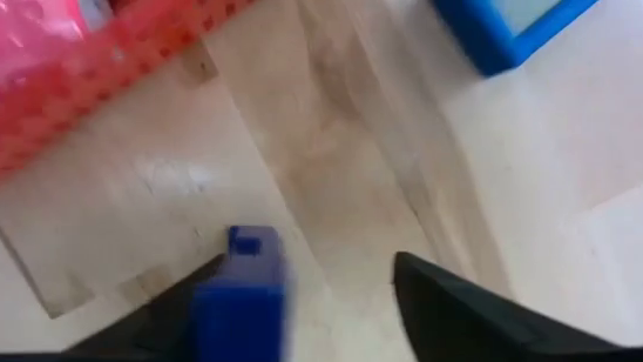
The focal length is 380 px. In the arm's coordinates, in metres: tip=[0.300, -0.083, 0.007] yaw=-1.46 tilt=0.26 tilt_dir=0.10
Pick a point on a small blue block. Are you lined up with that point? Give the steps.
Small blue block: pixel (245, 310)
Where the gripper would land: (315, 257)
Offset right in the picture ≈ -0.016 m
Offset up in the picture ≈ 0.007 m (measured parallel to the ground, though from here the point appears below the landing spot)
Picture right, in the arm's axes = (cos(yaw), sin(yaw)) = (cos(-1.46), sin(-1.46)) = (0.111, -0.994)
Picture up, in the arm's axes = (-sin(yaw), cos(yaw)) = (0.994, 0.111)
Move = offset right * picture right + offset up * picture up = -0.016 * (0.111, -0.994) + 0.007 * (0.994, 0.111) = (0.005, 0.017) m
New position = tip + move = (0.300, -0.083) + (0.005, 0.017) = (0.305, -0.066) m
Length of the move = sqrt(0.005^2 + 0.017^2) = 0.018 m
Lined up (within 0.02 m)? 0.018 < 0.02, so yes
